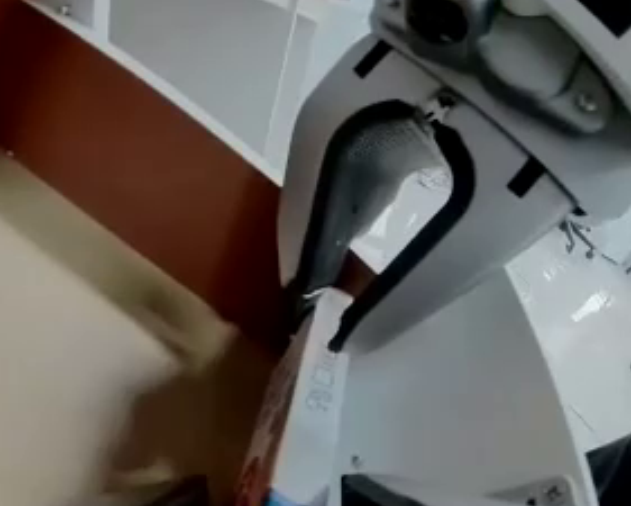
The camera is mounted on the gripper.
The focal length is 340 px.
Operator: From this vantage point, how far off is the small box at (x=304, y=410), in centimetres? Number only.
Robot: 9.3
Operator: Depth of pixel (x=364, y=156) from the viewer, in centimetres? Number only.
Robot: 13.9
Operator: From the camera, how far is pixel (x=250, y=199), in centimetres? Number only.
Robot: 15.5
Operator: Tell me the distance from the viewpoint to pixel (x=93, y=367). [centimetres] Number only.
Robot: 12.0
Operator: distance camera pixel (x=391, y=484)
[centimetres] Number only.
Robot: 7.1
Operator: How far from the camera would you say pixel (x=331, y=156) is, in centimetres? Number only.
Robot: 13.1
